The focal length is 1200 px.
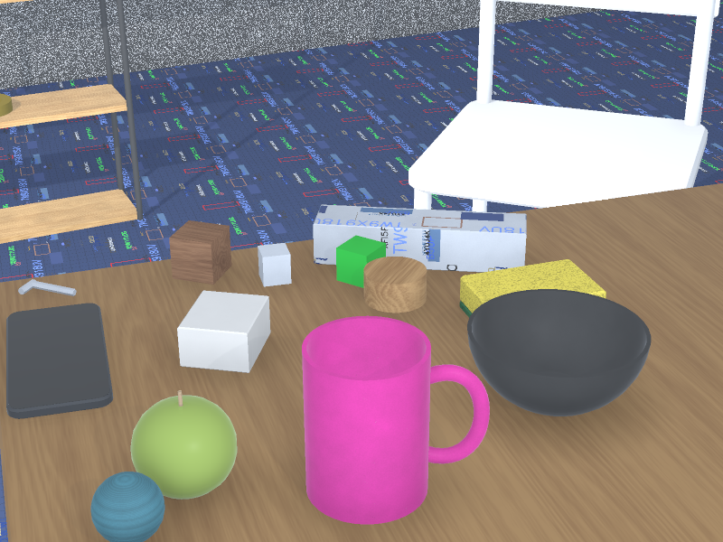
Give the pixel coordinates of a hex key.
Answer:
(46,287)

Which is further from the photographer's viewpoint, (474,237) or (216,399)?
(474,237)

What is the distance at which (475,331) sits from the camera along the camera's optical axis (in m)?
0.853

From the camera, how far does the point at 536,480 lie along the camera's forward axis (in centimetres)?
76.3

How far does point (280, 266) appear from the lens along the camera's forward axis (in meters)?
1.003

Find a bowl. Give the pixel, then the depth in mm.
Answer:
(558, 348), 886 mm

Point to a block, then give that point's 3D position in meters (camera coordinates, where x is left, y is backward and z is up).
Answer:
(224, 331), at (0.099, -0.870, -0.044)

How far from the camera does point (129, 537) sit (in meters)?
0.688

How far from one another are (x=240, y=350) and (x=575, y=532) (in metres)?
0.285

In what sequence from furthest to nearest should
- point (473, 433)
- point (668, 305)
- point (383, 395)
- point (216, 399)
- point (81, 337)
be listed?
1. point (668, 305)
2. point (81, 337)
3. point (216, 399)
4. point (473, 433)
5. point (383, 395)

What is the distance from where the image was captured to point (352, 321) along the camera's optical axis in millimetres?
744

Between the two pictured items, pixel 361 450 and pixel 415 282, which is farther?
pixel 415 282

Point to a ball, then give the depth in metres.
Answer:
(127, 508), 0.683 metres

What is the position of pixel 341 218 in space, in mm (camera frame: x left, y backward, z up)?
(18, -1040, 46)

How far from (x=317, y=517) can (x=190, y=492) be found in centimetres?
7.9

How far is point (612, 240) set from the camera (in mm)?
1087

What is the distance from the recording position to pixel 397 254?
1032mm

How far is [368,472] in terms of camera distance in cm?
70.7

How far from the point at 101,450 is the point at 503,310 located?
30.3 centimetres

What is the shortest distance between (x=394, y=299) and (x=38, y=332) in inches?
10.98

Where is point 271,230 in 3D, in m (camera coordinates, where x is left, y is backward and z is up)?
(0.213, -2.834, 0.095)
